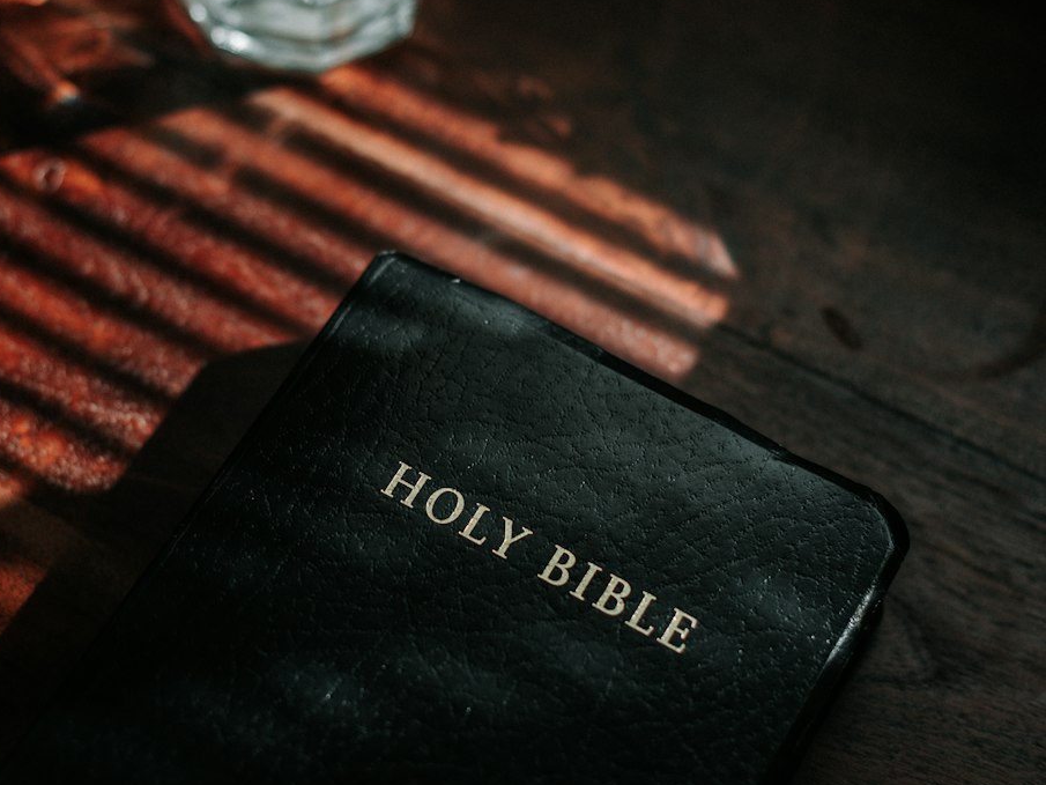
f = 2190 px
[INFO] pixel (219, 191) distance from viewpoint: 49.8 centimetres
[INFO] pixel (876, 765) distance from lens: 44.2 centimetres
[INFO] the holy bible lettering depth value: 42.8 centimetres
[INFO] pixel (98, 555) distance from lens: 45.4 centimetres
[INFO] range to pixel (436, 400): 44.4 centimetres
[INFO] the holy bible lettering @ (550, 570)–pixel (98, 555) distance: 9.6 centimetres
